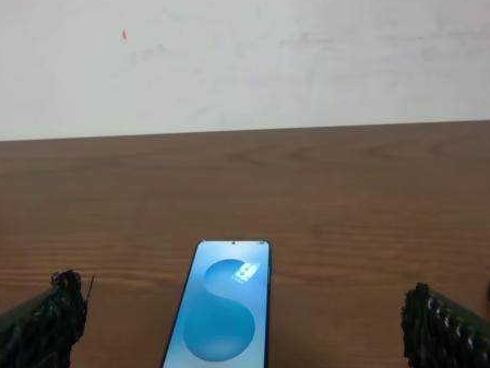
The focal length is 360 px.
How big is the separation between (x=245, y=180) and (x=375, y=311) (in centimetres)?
23.8

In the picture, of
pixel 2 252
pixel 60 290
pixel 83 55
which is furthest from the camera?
pixel 83 55

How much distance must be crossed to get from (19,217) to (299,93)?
0.44 meters

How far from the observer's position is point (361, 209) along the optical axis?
1.330ft

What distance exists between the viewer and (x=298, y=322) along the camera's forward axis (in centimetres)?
28.3

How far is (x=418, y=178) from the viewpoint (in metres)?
0.45

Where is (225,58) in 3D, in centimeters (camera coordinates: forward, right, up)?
(55.4, -3.1, 19.7)

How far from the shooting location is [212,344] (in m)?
0.26

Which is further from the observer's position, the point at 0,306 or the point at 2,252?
the point at 2,252

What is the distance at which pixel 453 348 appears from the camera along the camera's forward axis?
0.08 metres

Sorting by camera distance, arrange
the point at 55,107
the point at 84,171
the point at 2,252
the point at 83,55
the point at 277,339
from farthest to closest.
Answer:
1. the point at 55,107
2. the point at 83,55
3. the point at 84,171
4. the point at 2,252
5. the point at 277,339

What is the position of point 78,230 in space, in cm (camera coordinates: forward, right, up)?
(39.8, -18.8, -5.3)

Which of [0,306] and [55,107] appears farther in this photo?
[55,107]

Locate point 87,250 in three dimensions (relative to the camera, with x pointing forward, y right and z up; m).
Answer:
(0.369, -0.164, -0.070)

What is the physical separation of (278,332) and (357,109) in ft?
1.42

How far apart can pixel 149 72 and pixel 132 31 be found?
6.4 cm

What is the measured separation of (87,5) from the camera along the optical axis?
51.7 cm

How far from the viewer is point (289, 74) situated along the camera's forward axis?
0.57 metres

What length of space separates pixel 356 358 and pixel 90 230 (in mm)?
299

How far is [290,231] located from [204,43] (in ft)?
1.09

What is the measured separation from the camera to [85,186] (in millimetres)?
483

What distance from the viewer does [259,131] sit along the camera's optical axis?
0.61 meters
